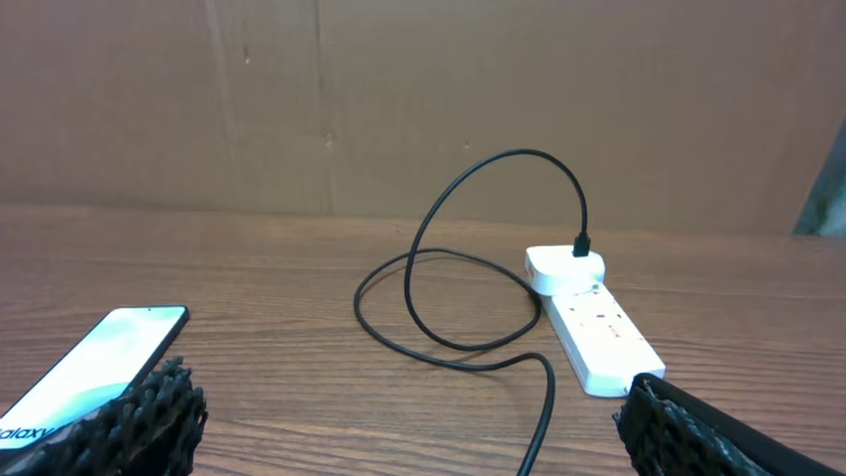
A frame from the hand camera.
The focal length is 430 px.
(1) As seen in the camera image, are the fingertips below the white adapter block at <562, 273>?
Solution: Yes.
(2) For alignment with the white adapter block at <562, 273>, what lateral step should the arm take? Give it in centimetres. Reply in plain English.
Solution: The lateral move that lines the hand up with the white adapter block at <562, 273> is 13.0 centimetres right.
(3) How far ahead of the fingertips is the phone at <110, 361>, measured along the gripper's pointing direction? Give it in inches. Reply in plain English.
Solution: Projected onto the approach axis, the distance from the fingertips to the phone at <110, 361> comes to 7.9 inches.
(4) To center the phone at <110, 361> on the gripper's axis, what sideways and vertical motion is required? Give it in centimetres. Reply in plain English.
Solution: The in-plane displacement from the gripper axis to the phone at <110, 361> amounts to 25.5 centimetres left and 16.7 centimetres down.
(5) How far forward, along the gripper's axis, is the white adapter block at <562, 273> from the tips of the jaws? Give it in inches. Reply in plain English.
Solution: Ignoring sideways offset, the white adapter block at <562, 273> is ahead of the fingertips along the approach axis by 10.9 inches.
